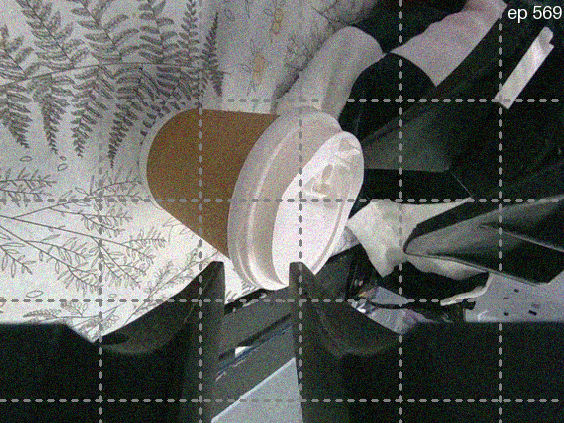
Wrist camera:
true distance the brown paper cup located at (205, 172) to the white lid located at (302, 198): 46 millimetres.
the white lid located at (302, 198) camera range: 169 millimetres.
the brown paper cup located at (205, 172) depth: 173 millimetres.
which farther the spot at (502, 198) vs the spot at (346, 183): The spot at (346, 183).
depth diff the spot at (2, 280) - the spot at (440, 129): -52 millimetres.
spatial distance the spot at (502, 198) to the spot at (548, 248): 49 millimetres.
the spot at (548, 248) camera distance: 192 millimetres.
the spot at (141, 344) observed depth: 64 millimetres.
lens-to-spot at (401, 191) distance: 367 millimetres.
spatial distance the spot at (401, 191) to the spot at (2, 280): 319 millimetres.
